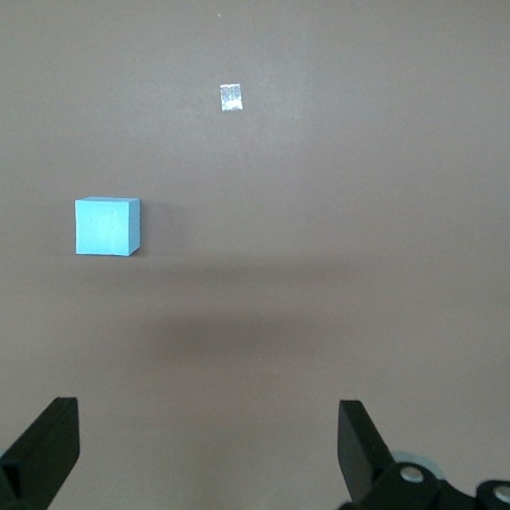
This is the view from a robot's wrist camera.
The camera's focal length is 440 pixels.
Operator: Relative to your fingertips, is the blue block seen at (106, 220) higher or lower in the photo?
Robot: Higher.
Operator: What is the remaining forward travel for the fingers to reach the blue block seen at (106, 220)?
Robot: Approximately 13.2 in.
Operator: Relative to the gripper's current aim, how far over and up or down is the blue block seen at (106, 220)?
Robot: 5.4 in to the left, 2.2 in up.
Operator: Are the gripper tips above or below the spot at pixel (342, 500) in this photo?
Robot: Above.
